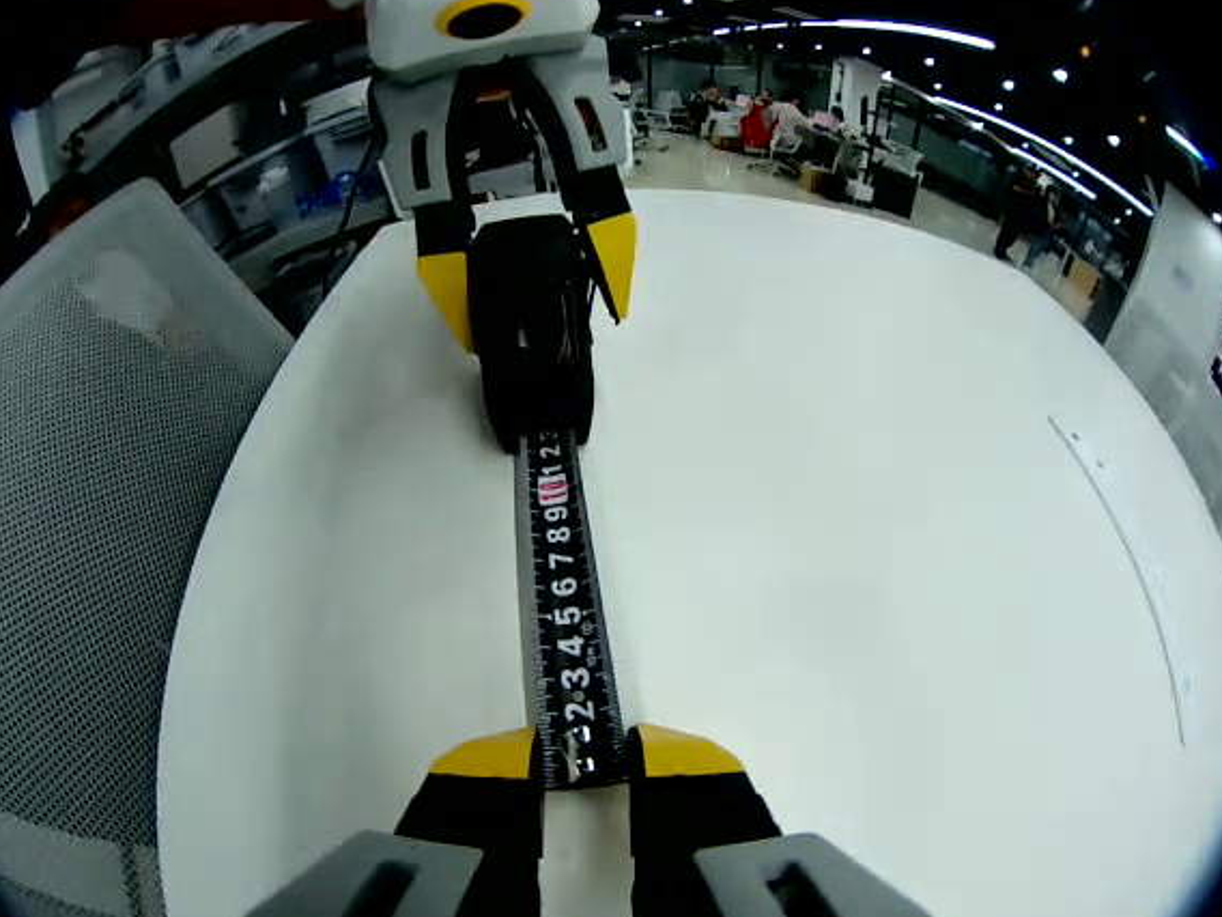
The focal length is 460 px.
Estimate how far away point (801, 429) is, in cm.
19.9
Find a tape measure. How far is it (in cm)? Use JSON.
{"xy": [579, 726], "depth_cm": 11.8}
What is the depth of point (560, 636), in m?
0.135
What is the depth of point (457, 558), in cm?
16.3
